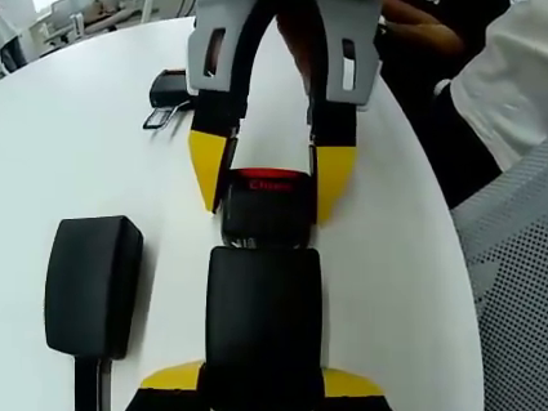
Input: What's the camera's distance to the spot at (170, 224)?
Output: About 15.1 centimeters.
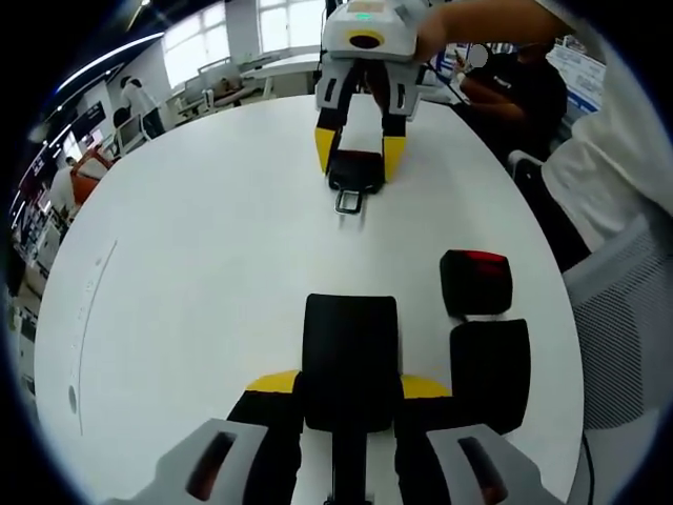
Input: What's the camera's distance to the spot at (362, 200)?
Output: About 19.9 centimeters.
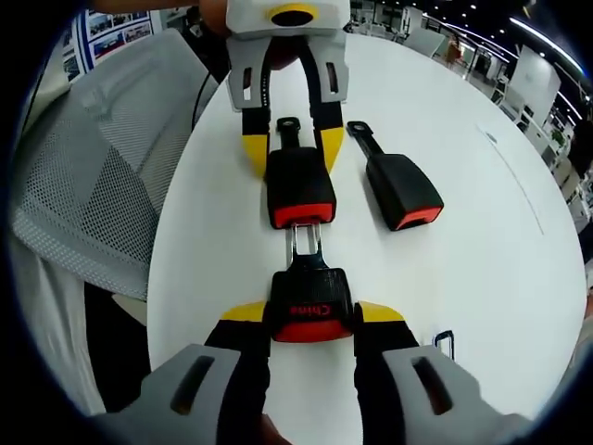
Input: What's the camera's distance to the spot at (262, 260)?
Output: About 14.4 centimeters.
